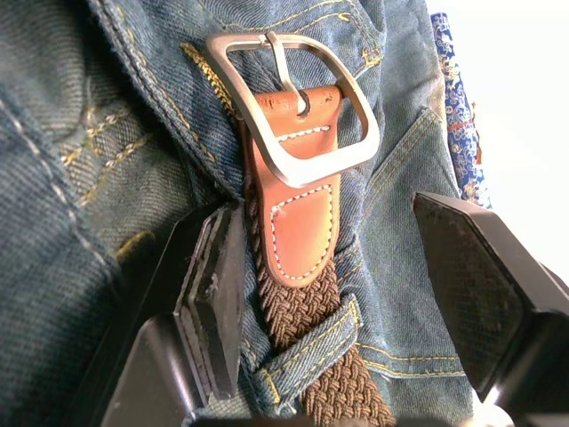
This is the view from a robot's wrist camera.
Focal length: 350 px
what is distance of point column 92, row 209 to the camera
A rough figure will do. roughly 7 cm
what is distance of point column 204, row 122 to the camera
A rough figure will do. roughly 9 cm
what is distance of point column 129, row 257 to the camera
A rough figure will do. roughly 7 cm
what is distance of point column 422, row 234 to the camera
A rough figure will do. roughly 10 cm
